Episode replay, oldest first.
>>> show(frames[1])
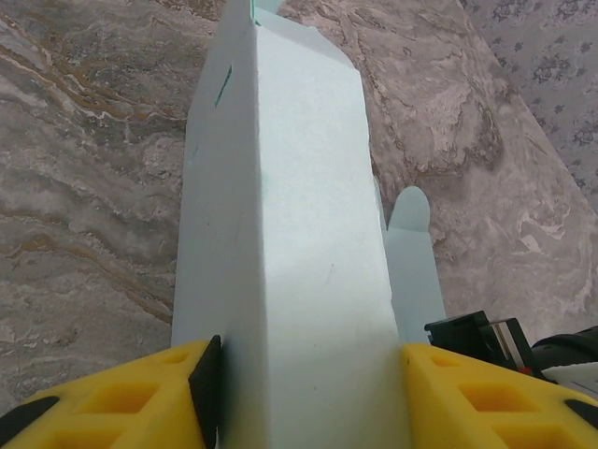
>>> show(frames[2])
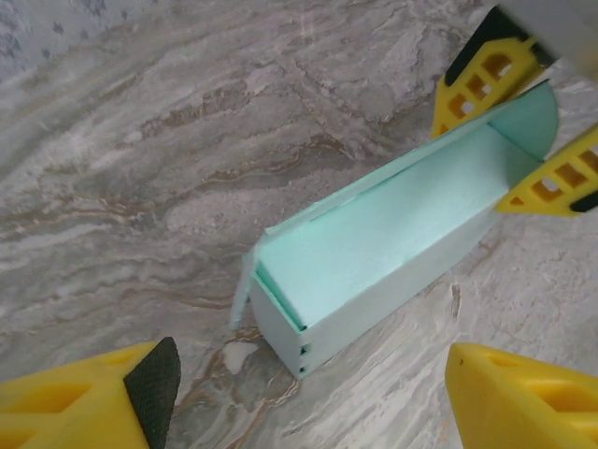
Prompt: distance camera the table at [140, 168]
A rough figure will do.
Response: Estimated at 32 cm.

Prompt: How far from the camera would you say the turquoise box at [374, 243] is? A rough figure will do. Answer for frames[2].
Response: Its depth is about 15 cm.

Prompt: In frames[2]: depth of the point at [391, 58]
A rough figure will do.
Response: Close to 41 cm.

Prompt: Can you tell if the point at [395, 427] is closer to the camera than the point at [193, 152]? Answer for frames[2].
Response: Yes

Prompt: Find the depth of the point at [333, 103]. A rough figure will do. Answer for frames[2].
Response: Estimated at 37 cm.

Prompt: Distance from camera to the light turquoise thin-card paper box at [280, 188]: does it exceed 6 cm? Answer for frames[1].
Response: Yes

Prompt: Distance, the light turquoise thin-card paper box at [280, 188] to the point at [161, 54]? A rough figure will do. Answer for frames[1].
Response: It's about 17 cm.

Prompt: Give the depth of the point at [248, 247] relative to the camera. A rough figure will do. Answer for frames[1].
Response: Close to 9 cm.

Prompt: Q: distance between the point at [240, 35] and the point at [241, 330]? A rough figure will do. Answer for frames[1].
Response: It's about 9 cm.

